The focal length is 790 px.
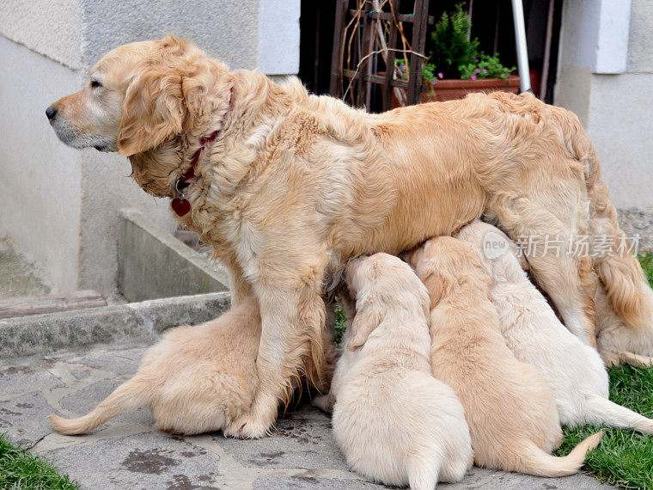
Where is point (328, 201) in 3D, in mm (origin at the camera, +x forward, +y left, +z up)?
(3795, -10, 208)

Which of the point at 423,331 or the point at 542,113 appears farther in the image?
the point at 542,113

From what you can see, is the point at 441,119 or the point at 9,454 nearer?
the point at 9,454

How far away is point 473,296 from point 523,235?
0.63m

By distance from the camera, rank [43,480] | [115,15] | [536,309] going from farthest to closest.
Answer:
[115,15] > [536,309] > [43,480]

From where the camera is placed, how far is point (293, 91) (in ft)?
13.1

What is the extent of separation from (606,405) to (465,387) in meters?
0.72

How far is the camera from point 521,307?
3.85 metres

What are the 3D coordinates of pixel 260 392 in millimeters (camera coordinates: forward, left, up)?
(3761, 313, -701)

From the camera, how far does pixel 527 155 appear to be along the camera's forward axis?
4.20m

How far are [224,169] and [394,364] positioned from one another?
1.19 metres

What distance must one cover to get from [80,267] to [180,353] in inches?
104

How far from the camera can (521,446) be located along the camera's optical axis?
329 centimetres

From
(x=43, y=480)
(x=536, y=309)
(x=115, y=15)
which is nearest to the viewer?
(x=43, y=480)

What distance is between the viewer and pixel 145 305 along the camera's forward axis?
15.7ft

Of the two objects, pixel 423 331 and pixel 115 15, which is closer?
pixel 423 331

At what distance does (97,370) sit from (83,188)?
1.80 meters

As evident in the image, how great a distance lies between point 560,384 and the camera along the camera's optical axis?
11.8 feet

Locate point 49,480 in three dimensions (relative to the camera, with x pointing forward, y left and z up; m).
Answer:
(3.13, 1.10, -0.93)

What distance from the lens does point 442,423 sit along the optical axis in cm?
313

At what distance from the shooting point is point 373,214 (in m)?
3.98

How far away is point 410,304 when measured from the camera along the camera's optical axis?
371 cm

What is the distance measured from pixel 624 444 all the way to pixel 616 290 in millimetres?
1144
